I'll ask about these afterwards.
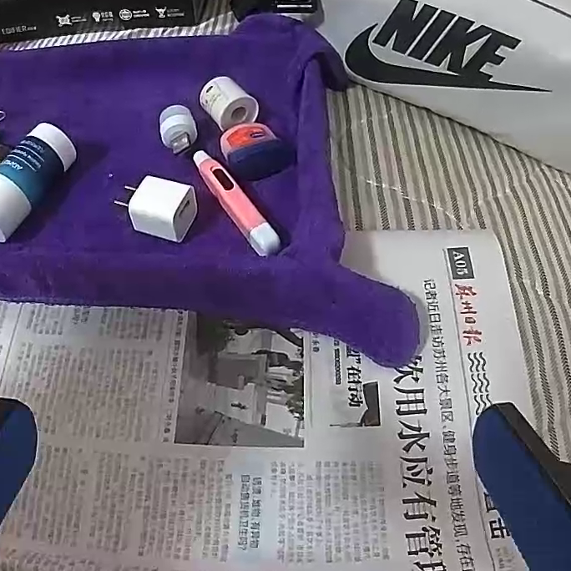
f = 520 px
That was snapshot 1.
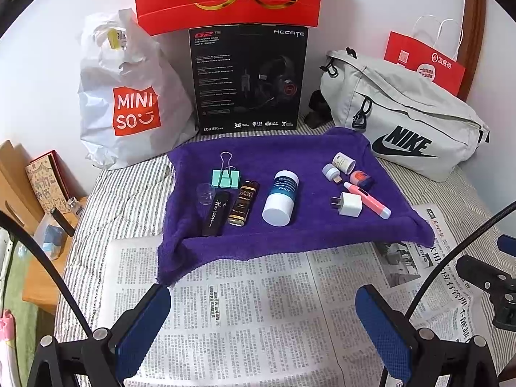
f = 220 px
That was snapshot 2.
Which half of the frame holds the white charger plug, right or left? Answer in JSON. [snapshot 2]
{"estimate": "right"}
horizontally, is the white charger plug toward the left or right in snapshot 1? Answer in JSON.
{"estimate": "left"}
